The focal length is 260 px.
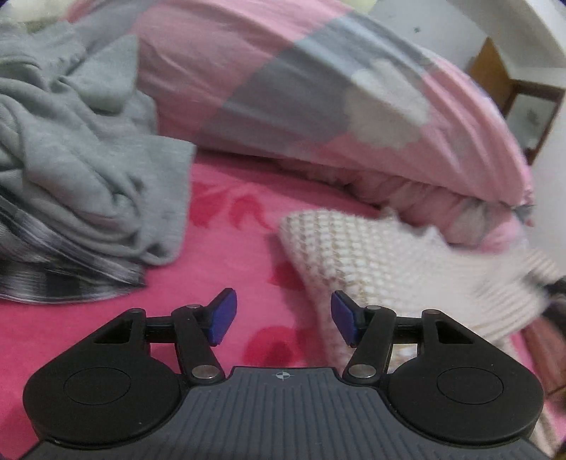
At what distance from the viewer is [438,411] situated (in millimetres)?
41

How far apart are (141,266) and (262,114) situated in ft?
0.724

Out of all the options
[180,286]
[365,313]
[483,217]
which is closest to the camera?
[365,313]

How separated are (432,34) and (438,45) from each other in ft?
0.400

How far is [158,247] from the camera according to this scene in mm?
182

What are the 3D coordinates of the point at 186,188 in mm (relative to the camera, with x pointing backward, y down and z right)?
(-218, -39, -84)

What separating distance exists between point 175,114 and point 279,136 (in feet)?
0.439

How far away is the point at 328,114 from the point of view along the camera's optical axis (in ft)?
0.978

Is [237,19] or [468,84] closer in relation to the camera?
[237,19]

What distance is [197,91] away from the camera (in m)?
0.262

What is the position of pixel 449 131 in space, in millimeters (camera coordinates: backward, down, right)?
(-317, -151, 247)

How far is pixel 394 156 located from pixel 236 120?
0.749 ft

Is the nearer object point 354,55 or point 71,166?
point 71,166

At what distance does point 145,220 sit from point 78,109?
0.322ft

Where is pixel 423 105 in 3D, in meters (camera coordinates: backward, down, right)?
(-0.294, -0.173, 0.190)

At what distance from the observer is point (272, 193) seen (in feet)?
1.176

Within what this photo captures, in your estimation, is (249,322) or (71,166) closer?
(71,166)

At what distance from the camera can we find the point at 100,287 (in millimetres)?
135

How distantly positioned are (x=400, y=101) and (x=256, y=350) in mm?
325

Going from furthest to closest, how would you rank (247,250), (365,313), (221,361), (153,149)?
(247,250) → (153,149) → (221,361) → (365,313)

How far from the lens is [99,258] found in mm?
132

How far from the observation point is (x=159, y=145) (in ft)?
0.699

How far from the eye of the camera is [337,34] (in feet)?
0.821
